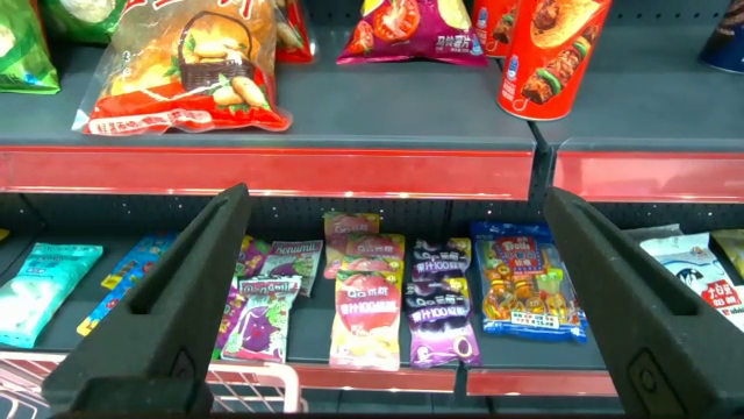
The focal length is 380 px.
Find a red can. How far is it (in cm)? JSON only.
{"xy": [546, 64], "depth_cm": 30.4}
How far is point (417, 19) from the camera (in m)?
0.39
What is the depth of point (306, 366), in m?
0.60
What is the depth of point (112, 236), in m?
0.77
